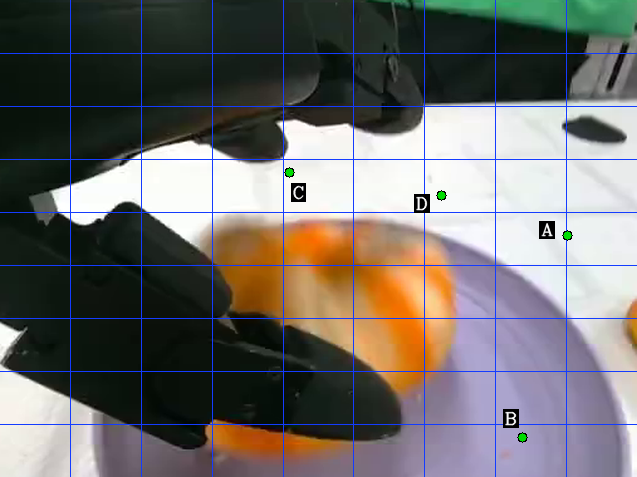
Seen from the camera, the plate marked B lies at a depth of 20 centimetres.
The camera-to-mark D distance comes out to 36 centimetres.
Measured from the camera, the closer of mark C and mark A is mark A.
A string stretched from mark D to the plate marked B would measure 20 centimetres.
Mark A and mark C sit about 20 centimetres from each other.
